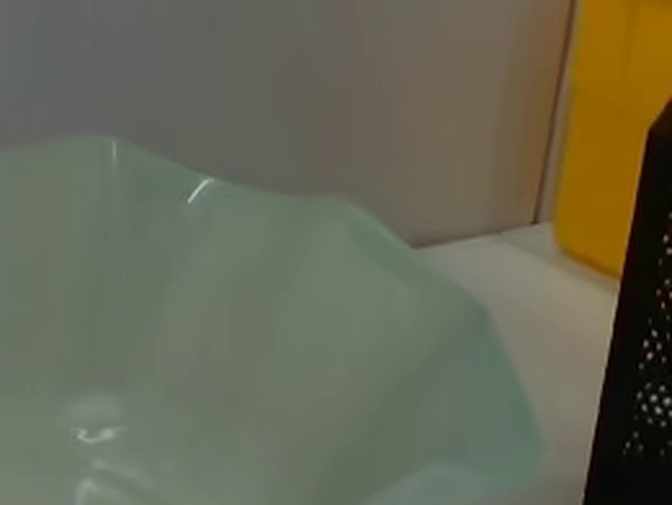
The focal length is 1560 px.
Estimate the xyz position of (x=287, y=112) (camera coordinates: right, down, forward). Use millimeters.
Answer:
(-15, -43, 480)

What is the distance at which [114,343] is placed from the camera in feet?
1.32

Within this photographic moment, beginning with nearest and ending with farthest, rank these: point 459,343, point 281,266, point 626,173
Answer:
1. point 459,343
2. point 281,266
3. point 626,173

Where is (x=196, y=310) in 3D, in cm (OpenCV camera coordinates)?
(-3.4, 1.4, 39.5)

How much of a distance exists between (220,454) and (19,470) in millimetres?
45

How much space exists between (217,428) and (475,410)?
0.08 metres

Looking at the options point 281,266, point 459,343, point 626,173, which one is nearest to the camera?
point 459,343

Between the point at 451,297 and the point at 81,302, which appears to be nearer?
the point at 451,297

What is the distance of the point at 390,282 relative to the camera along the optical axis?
1.228 feet

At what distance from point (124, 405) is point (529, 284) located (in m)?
0.17

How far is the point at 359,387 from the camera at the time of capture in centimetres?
36.4

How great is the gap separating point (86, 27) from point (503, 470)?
0.19 metres

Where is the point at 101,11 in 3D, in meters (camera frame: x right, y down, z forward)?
(-0.062, -0.065, 0.425)

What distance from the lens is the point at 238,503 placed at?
36.3 centimetres

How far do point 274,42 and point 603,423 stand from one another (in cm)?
18.9

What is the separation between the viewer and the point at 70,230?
40.2cm

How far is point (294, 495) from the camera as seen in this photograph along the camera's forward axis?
1.178 feet

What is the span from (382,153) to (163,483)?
174 mm

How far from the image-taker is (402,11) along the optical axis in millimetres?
495

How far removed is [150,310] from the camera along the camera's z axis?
1.310 feet

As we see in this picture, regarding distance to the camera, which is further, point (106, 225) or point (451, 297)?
point (106, 225)

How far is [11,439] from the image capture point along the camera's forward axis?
0.38m
